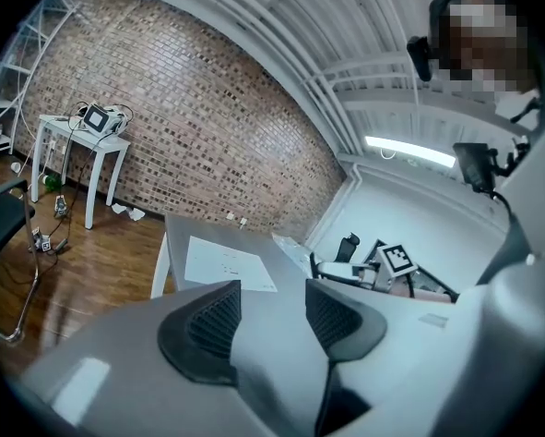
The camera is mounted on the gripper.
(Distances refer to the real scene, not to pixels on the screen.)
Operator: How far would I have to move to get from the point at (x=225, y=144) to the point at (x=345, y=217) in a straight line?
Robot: 2.72 metres.
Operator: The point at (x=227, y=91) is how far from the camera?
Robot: 1.24 metres.
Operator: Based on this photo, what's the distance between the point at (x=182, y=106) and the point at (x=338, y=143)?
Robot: 2.78 metres.
